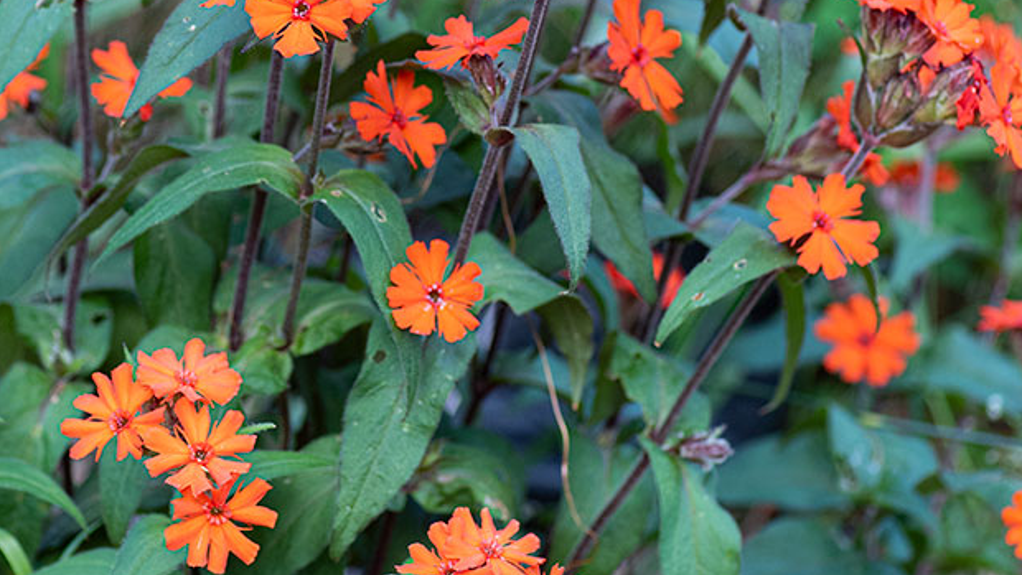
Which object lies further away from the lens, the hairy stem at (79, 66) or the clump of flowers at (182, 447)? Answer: the hairy stem
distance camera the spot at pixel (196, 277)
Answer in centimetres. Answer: 69.3 cm
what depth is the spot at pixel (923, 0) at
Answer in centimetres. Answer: 62.8 cm
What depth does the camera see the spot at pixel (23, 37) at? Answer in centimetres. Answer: 64.5 cm
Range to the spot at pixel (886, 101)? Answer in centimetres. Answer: 64.1 cm
